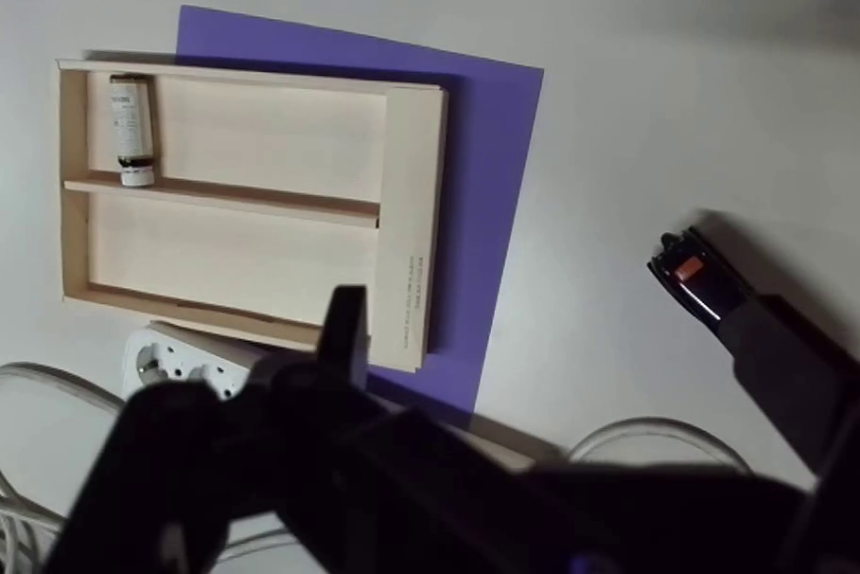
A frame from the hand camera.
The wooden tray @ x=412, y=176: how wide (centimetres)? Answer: 18 cm.
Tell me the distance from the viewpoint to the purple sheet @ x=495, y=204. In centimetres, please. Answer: 45 cm.
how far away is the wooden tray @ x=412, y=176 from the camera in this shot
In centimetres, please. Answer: 44 cm.
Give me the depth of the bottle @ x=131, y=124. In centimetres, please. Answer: 48 cm.
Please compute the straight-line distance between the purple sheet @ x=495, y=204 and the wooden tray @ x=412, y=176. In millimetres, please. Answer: 58 mm.
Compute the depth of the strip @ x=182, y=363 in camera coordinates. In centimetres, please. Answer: 51 cm.
